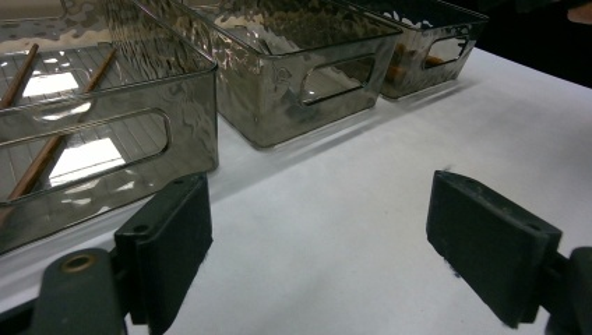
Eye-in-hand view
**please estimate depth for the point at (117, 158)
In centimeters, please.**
That's 20.9 centimeters.

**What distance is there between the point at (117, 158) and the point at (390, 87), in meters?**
Best guess: 0.264 meters.

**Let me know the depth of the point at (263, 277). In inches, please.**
About 6.3 inches from the camera.

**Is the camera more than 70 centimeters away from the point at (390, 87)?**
no

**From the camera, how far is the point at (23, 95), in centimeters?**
I'd estimate 25.4 centimeters.

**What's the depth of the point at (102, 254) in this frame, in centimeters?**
It's roughly 6.2 centimeters from the lens.

